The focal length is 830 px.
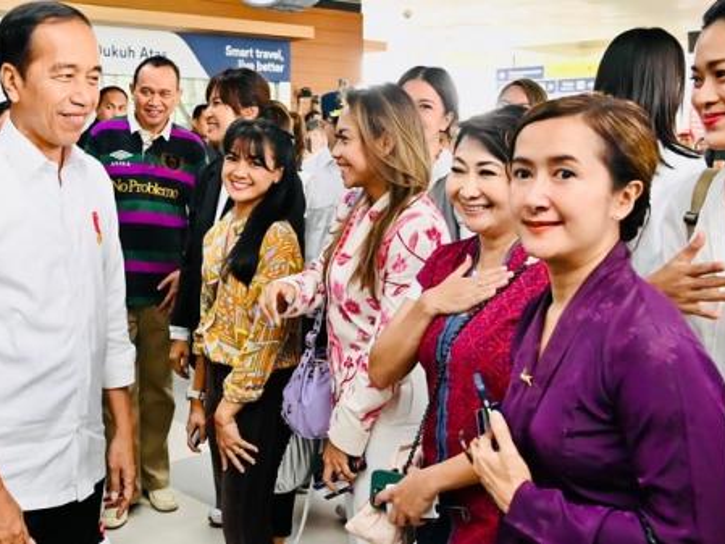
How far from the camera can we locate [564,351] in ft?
3.58

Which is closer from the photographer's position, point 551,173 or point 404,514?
point 551,173

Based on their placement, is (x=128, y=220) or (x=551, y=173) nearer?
(x=551, y=173)

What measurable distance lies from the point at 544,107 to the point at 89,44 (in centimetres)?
93

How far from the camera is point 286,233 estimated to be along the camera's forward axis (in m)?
2.48

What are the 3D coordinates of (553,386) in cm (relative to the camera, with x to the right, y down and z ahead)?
(25, 15, 109)

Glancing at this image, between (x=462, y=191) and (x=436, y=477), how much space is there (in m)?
0.60

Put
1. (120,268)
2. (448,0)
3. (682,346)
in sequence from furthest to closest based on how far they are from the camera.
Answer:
(448,0), (120,268), (682,346)

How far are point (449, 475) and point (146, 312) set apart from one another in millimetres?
2173

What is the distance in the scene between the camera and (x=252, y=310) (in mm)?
2378

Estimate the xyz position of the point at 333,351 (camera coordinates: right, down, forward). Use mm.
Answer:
(-74, 202, 2116)

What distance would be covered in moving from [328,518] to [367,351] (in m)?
1.55

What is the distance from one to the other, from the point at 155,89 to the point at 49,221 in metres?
1.97

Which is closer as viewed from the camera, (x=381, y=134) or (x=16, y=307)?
(x=16, y=307)

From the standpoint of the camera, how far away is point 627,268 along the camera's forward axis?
1.11 metres

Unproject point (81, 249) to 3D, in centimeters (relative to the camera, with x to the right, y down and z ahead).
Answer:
(-57, -5, 168)

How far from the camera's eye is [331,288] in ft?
6.85

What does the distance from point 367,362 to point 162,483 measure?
186cm

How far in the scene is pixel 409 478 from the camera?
1.55 m

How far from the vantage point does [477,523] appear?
1496mm

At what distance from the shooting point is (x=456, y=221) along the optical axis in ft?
9.07

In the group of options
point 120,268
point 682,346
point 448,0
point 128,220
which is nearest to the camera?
point 682,346

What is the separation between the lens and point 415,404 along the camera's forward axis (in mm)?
1999
